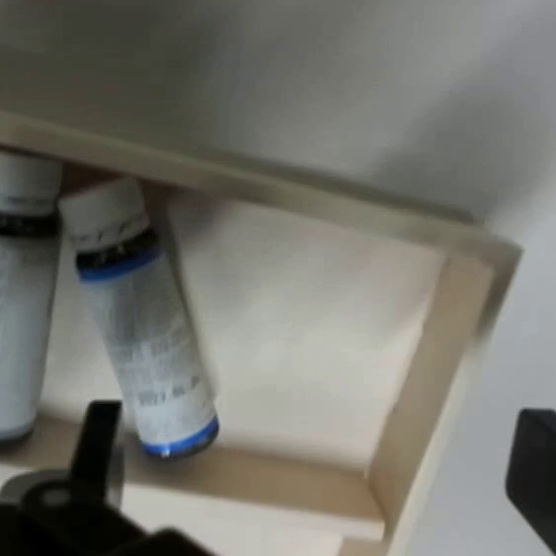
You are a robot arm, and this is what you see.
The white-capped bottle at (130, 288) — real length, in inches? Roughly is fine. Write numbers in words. Three inches.
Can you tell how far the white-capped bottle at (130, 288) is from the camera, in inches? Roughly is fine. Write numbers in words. Seven inches.
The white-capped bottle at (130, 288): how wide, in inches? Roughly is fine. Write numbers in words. One inch.
